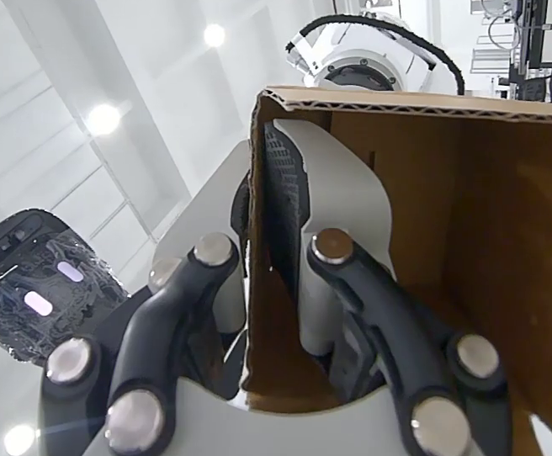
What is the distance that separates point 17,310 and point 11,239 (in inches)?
3.57

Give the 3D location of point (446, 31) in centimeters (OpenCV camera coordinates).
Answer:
(270.9, -309.1, 590.4)

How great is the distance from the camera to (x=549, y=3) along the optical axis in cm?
71.8

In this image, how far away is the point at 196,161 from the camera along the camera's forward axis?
5431mm

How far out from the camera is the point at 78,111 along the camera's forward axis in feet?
14.841

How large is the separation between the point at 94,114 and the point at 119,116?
0.274 meters

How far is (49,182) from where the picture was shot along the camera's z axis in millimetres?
4327

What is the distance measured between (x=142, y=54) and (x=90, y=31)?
59.4 cm

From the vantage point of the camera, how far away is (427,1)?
19.059 feet

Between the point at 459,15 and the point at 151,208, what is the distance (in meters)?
5.354

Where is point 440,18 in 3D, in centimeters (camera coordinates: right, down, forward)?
(260.3, -328.0, 584.7)

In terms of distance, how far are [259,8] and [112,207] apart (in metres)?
3.530

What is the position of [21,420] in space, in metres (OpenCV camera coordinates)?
(-2.886, 2.162, 5.077)

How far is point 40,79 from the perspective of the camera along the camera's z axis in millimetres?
4111

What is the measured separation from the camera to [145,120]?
187.90 inches

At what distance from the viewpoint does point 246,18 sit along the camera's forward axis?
5599mm

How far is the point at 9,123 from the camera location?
4.004 meters
